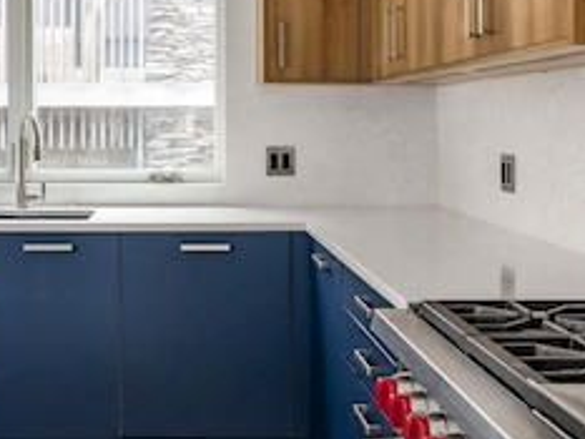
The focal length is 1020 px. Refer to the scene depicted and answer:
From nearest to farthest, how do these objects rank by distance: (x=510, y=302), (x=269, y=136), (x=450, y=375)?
(x=450, y=375) → (x=510, y=302) → (x=269, y=136)

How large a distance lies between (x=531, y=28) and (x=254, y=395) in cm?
183

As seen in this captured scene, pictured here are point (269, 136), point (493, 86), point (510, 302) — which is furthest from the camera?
point (269, 136)

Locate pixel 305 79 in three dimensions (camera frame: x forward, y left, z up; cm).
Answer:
(370, -4, 51)

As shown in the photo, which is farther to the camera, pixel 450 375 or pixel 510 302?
pixel 510 302

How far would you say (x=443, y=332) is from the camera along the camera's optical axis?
1699 mm

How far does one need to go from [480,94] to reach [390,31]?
1.43ft

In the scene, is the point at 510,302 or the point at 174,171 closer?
the point at 510,302

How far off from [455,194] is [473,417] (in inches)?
105

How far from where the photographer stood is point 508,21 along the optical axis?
7.43 ft

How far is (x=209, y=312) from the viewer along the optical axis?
350 cm

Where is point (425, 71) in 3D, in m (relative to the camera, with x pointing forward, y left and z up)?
(3.01, -0.38, 0.43)

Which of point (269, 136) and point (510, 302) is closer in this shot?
point (510, 302)

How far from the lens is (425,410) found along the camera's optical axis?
4.93ft

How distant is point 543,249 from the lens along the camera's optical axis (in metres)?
2.81

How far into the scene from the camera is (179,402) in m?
3.52

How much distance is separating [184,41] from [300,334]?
4.27 ft

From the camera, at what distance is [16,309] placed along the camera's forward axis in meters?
3.41

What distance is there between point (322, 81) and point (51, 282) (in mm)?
1205

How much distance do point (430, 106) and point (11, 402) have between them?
1.95 metres

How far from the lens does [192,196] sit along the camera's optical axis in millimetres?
4046

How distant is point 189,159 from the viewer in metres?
4.12

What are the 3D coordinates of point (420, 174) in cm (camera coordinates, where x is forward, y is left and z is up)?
(412, -49, 18)
